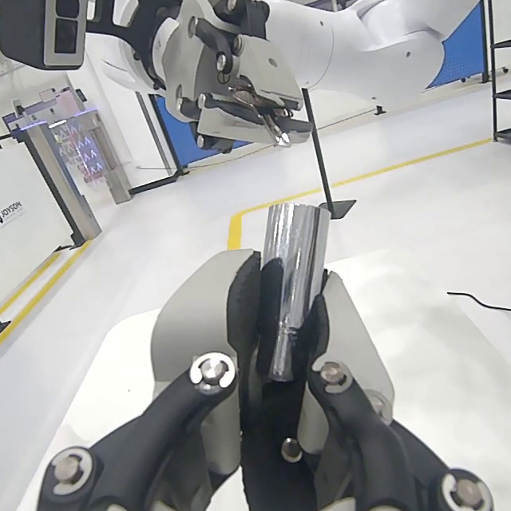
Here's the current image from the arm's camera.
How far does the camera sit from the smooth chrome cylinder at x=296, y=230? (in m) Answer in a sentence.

The smooth chrome cylinder at x=296, y=230 has a depth from the camera of 0.110 m.

